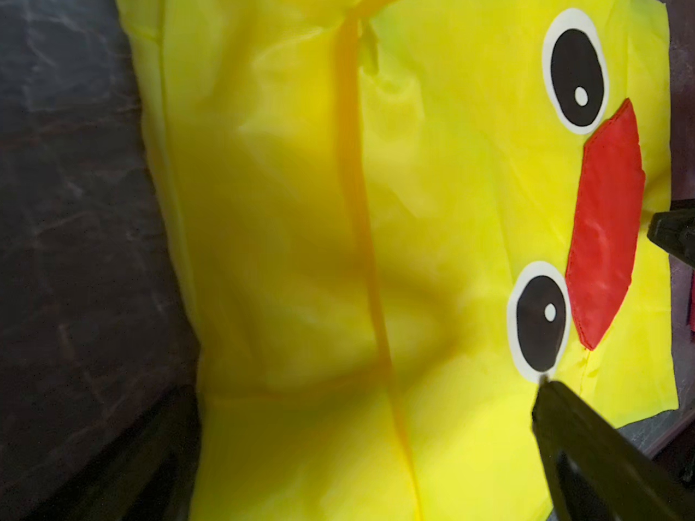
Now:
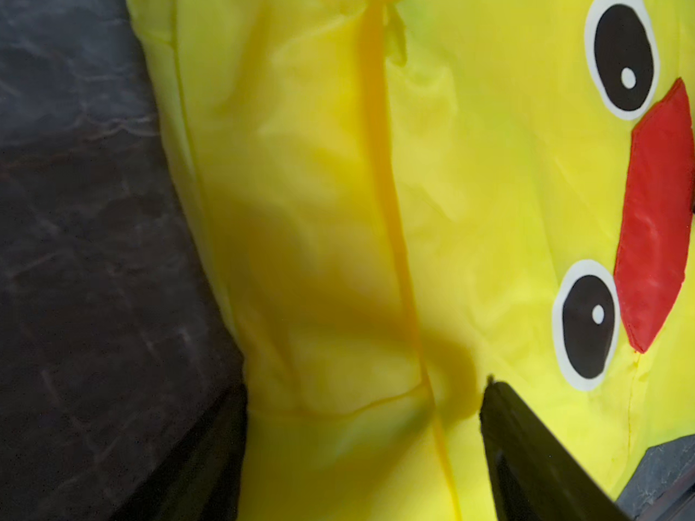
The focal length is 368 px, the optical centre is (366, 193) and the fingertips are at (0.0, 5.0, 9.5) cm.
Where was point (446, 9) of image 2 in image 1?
[416, 25]
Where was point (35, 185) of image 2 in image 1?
[64, 149]
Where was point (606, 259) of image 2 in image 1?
[558, 261]
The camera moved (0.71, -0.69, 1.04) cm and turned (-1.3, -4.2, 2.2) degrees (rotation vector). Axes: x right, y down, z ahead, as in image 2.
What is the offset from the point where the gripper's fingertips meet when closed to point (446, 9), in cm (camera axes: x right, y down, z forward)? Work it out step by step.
Match in image 1: (416, 25)
Lens distortion: small, but non-square pixels can throw off triangulation
Depth ≈ 9.8 cm
Right of the camera ≈ 2.1 cm
Down from the camera ≈ -4.6 cm
From the fingertips = (right, down, depth) - fingertips = (2.1, -4.6, 9.8) - (0.0, 5.0, 9.5) = (2.1, -9.6, 0.3) cm
Would the fingertips close on that exact spot? no
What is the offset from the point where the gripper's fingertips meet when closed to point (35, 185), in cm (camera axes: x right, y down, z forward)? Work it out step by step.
Match in image 1: (64, 149)
Lens distortion: small
Corrected for the turn = (64, 149) rotated by (1.3, 4.2, -2.2) degrees = (104, 154)
Parallax in x = 104 - 35 = 69 px
Pixels from centre = 104 - 366 = -262 px
Depth = (focal length * move right - pixels from centre * move ahead) / parallax = (368 * 0.71 - (-262) * 1.04) / 69 = (261.28 - (-272.48)) / 69 = 533.76 / 69 = 7.7 cm
Right of the camera = (x - centre x) * depth / focal length = (35 - 366) * 7.7 / 368 = -6.9 cm
Down from the camera = (y - centre y) * depth / focal length = (185 - 193) * 7.7 / 368 = -0.2 cm
From the fingertips = (right, down, depth) - fingertips = (-6.9, -0.2, 7.7) - (0.0, 5.0, 9.5) = (-6.9, -5.2, -1.8) cm
Would the fingertips close on that exact spot? no
